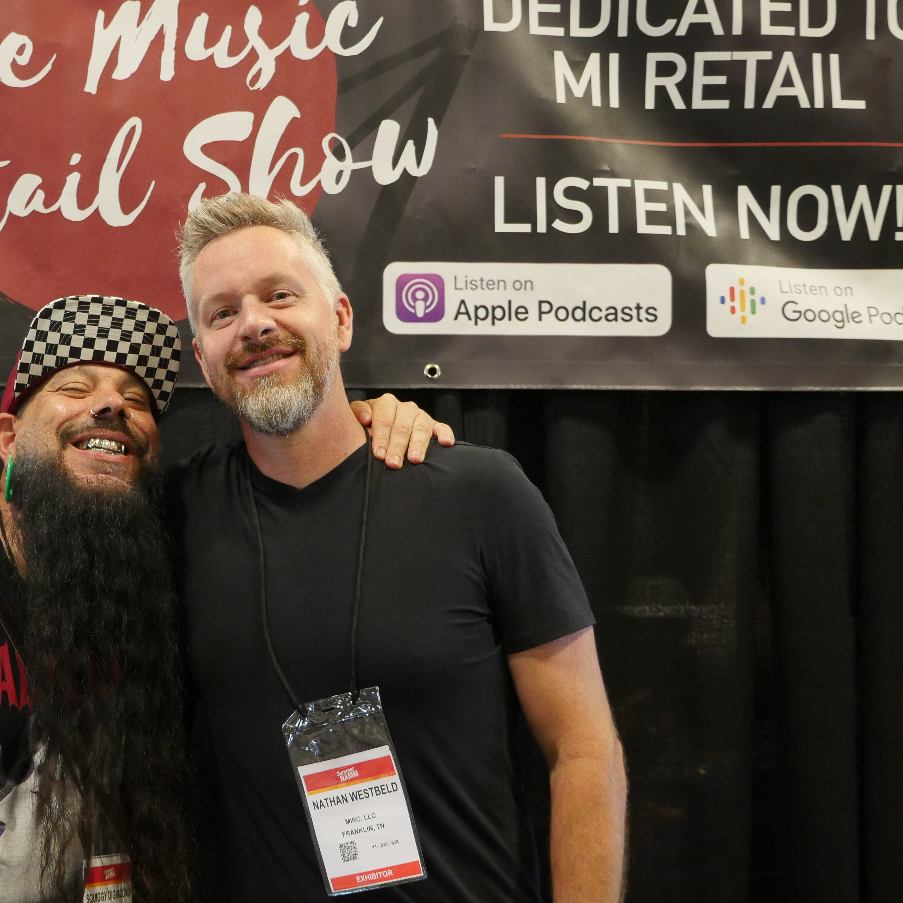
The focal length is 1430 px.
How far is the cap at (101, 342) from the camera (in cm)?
160.3
